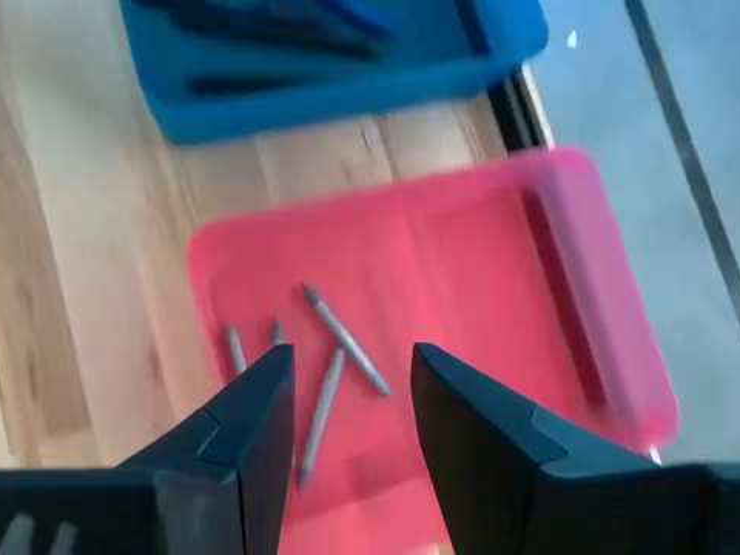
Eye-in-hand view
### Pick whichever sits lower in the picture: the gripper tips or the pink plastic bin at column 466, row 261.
the gripper tips

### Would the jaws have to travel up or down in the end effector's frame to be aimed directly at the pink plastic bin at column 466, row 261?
down

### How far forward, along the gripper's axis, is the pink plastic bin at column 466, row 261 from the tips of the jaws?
23.4 centimetres

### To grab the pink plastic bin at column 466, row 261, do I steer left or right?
right

